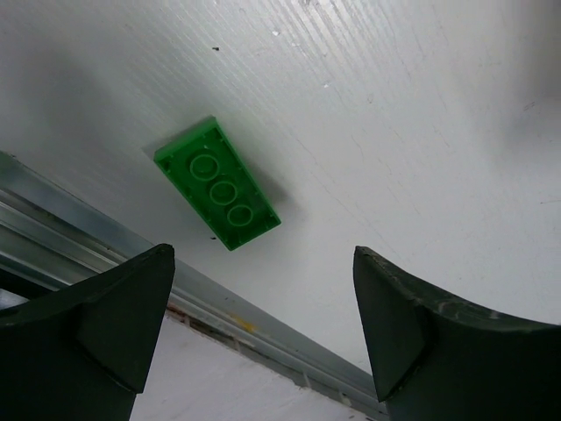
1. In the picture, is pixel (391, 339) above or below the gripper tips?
below
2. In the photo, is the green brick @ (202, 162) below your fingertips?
no
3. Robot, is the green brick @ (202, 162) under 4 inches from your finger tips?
yes
